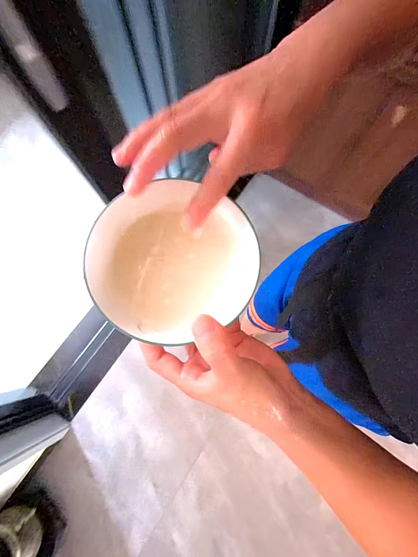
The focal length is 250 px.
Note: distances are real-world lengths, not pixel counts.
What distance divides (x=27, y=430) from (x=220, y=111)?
1.248 metres

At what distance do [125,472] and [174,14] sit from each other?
1.595 metres

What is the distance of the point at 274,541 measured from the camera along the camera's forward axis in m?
1.023

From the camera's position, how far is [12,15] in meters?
0.324

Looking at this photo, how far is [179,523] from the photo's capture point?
1047mm

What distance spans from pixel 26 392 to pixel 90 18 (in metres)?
1.357

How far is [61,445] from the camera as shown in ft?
3.987

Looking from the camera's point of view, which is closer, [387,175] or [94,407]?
[387,175]

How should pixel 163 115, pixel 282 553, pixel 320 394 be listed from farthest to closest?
1. pixel 282 553
2. pixel 320 394
3. pixel 163 115

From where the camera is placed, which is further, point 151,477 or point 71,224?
point 71,224

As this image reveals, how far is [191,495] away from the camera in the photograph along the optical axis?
3.475 ft

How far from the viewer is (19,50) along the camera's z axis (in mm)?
352

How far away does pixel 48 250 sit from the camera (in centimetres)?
168.1

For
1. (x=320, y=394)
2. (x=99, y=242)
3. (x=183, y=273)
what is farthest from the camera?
(x=320, y=394)

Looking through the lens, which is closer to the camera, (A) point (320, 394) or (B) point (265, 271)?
(A) point (320, 394)

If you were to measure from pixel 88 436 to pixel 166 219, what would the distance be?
1261mm

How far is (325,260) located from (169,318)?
9.57 inches

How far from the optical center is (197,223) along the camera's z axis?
0.626 ft

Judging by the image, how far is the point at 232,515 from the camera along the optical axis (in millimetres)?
1052

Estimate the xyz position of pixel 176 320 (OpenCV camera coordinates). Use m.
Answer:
(-0.027, 0.035, 0.206)

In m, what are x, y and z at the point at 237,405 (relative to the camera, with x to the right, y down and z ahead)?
(0.021, 0.092, 0.179)

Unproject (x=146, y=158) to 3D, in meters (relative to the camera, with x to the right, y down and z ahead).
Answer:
(-0.042, -0.081, 0.168)

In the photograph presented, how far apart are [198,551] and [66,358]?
1032 mm
